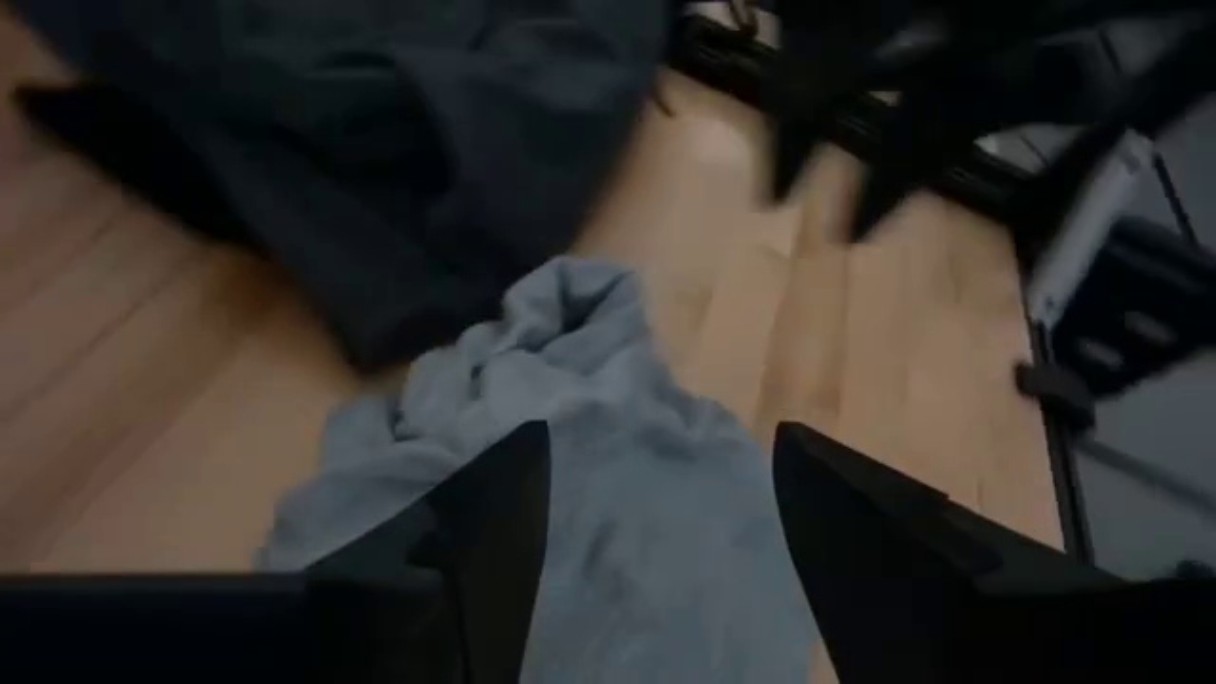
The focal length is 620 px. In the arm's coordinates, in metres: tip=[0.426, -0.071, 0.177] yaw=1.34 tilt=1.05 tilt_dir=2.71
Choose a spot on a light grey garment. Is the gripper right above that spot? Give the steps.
Light grey garment: pixel (669, 601)
Spot straight below the gripper: (490, 661)
Offset right in the image ≈ 0.068 m
Offset up in the image ≈ 0.023 m
Image right, in the arm's axes = (cos(yaw), sin(yaw)) = (cos(1.34), sin(1.34)) = (0.229, 0.973)
Image up, in the arm's axes = (-sin(yaw), cos(yaw)) = (-0.973, 0.229)
Move = offset right × image right + offset up × image up = 0.068 × (0.229, 0.973) + 0.023 × (-0.973, 0.229) = (-0.007, 0.071) m
New position = tip + move = (0.426, -0.071) + (-0.007, 0.071) = (0.419, 0.000) m
Length of the move = √((-0.007)² + 0.071²) = 0.071 m
Lined up (within 0.02 m)? 0.071 ≥ 0.02, so no
